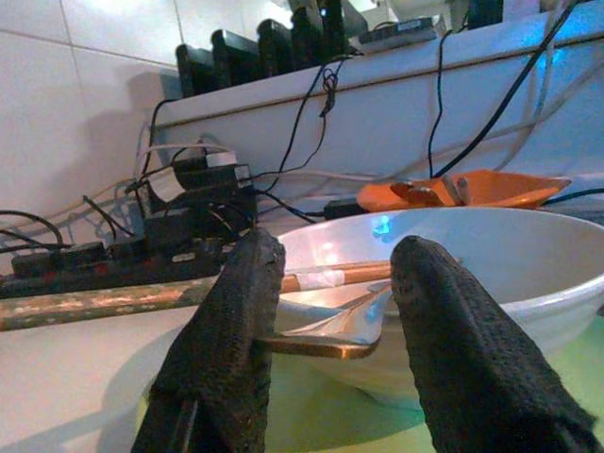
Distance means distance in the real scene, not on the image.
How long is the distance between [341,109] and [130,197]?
1.302ft

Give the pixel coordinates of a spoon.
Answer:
(326, 342)

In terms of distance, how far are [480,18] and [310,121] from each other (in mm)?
274

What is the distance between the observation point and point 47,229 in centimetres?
52.6

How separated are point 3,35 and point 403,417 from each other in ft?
2.218

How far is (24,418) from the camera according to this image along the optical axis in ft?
0.688

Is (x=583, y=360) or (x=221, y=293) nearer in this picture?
(x=221, y=293)

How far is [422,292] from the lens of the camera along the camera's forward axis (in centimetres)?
7.9

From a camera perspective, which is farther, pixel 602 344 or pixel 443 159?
pixel 443 159

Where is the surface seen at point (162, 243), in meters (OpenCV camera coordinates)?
(-0.151, 0.018, 0.403)

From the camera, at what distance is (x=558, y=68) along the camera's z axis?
1.473 ft

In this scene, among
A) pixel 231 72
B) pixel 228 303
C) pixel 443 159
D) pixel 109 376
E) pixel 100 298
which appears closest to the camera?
pixel 228 303

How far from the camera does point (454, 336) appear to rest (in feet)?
0.213

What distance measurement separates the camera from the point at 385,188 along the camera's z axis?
1.442 feet

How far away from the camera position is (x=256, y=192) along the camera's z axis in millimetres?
632

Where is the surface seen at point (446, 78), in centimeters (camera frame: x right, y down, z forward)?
(18.8, -19.5, 49.5)

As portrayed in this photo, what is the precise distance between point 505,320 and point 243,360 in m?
0.045

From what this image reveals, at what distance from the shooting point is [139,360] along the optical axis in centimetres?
25.3
